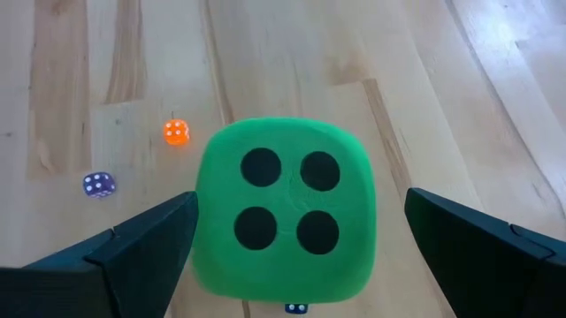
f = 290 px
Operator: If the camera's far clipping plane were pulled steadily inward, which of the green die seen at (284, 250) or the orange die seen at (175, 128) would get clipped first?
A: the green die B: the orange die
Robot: B
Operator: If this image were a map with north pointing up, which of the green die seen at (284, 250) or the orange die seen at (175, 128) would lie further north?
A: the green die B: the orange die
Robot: B
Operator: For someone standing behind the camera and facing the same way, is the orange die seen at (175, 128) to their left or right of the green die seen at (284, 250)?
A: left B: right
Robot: A
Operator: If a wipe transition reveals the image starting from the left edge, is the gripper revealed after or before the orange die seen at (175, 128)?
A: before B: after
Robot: B
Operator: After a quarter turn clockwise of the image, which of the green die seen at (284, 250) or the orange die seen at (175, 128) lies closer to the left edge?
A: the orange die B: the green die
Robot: B
